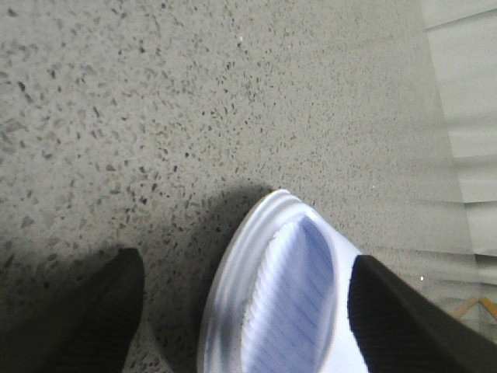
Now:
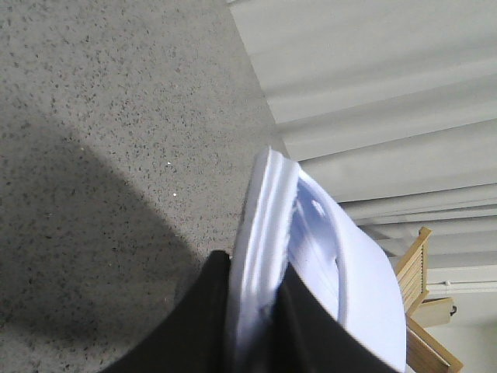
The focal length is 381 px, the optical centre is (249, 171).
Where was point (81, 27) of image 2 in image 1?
[332, 52]
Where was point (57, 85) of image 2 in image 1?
[313, 104]
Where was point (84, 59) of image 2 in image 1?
[330, 81]
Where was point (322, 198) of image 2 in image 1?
moved
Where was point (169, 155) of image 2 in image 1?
[376, 179]
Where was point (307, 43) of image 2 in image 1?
out of view
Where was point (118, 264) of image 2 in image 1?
hidden
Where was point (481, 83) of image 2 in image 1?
out of view
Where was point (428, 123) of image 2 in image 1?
out of view
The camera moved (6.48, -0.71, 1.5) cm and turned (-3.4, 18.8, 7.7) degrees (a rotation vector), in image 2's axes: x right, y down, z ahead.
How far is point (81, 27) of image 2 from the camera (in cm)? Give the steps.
In image 1: (332, 52)
Lens distortion: small
Without the rotation = (332, 52) rotated by (3.4, -18.8, -7.7) degrees = (188, 26)
Disparity in x = 188 - 81 = 107 px
Pixels from centre = 188 - 249 = -61 px
Depth = (focal length * move right - pixels from centre * move ahead) / disparity = (381 * 6.48 - (-61) * 1.5) / 107 = (2468.88 - (-91.5)) / 107 = 2560.38 / 107 = 23.9 cm
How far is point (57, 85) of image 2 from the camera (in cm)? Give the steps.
In image 1: (313, 104)
Lens distortion: small
Without the rotation = (313, 104) rotated by (3.4, -18.8, -7.7) degrees = (176, 80)
Disparity in x = 176 - 57 = 119 px
Pixels from centre = 176 - 249 = -73 px
Depth = (focal length * move right - pixels from centre * move ahead) / disparity = (381 * 6.48 - (-73) * 1.5) / 119 = (2468.88 - (-109.5)) / 119 = 2578.38 / 119 = 21.7 cm
